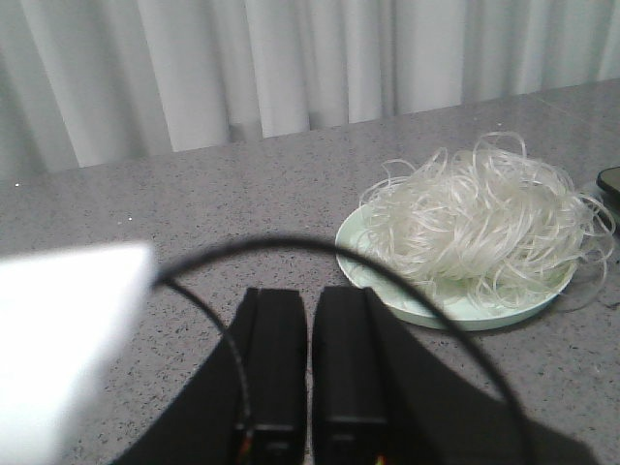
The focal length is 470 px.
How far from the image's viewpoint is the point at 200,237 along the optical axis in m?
0.47

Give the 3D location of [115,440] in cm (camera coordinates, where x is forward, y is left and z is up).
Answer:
(28.8, 11.7, -13.8)

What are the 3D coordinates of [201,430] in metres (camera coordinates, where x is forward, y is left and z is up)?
(0.065, 0.015, -0.030)

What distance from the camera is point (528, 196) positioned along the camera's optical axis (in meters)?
0.34

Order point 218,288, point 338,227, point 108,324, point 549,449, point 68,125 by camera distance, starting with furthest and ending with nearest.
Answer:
point 68,125 > point 338,227 > point 218,288 > point 108,324 > point 549,449

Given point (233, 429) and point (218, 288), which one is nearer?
point (233, 429)

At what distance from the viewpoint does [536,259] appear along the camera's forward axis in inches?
13.25

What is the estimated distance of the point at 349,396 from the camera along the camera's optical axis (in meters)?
0.08

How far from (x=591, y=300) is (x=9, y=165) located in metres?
0.73

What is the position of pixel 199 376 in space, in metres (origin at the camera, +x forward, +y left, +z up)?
(0.078, 0.018, -0.027)

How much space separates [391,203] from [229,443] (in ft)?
1.04

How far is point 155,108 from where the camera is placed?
26.55 inches

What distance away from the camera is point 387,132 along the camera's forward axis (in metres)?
0.66

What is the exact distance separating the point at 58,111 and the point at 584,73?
78.8cm

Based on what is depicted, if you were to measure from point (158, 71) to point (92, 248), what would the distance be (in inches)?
10.30

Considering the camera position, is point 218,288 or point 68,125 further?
point 68,125

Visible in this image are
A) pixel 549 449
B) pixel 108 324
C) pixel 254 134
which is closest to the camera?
pixel 549 449

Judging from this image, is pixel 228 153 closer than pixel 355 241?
No

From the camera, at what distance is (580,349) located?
1.006ft

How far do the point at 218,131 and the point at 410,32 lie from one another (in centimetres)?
31.0

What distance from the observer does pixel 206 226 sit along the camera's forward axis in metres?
0.49

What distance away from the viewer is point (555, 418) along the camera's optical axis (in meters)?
0.27

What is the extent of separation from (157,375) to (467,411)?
302 millimetres
